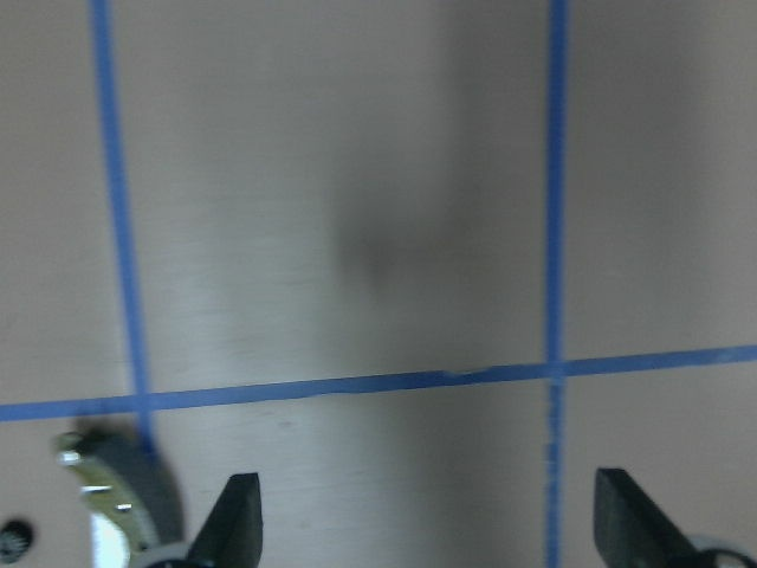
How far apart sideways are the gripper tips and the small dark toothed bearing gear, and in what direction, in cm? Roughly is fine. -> left: 23 cm
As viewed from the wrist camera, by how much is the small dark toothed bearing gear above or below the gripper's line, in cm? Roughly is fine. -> down: 10 cm
